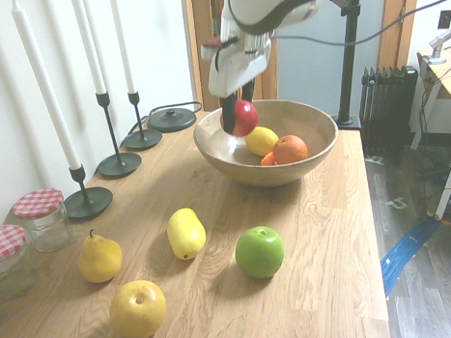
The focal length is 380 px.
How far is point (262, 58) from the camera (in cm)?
78.7
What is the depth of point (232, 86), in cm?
69.7
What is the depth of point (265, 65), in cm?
81.1
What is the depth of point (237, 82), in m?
0.711
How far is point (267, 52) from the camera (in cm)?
80.1
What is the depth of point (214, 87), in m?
0.679
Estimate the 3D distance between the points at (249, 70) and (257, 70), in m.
0.039
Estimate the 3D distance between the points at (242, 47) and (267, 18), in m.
0.152
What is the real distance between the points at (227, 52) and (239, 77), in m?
0.059
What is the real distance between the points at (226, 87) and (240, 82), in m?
0.059
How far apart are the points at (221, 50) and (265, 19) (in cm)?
13.3
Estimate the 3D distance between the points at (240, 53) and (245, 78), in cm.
6.3
